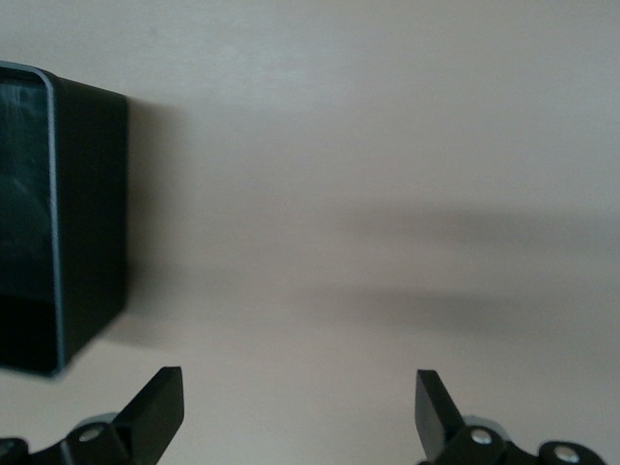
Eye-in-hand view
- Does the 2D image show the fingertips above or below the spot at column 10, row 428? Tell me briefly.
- In the 2D image, the fingertips are above the spot at column 10, row 428.
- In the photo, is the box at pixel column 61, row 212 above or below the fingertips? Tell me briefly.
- The box at pixel column 61, row 212 appears above the fingertips in the photo.
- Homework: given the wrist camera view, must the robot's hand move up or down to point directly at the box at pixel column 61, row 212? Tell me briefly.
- Nudge it up.
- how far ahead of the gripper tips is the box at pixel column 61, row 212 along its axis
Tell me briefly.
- Estimated 5.2 in.
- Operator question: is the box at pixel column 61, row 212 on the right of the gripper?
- no
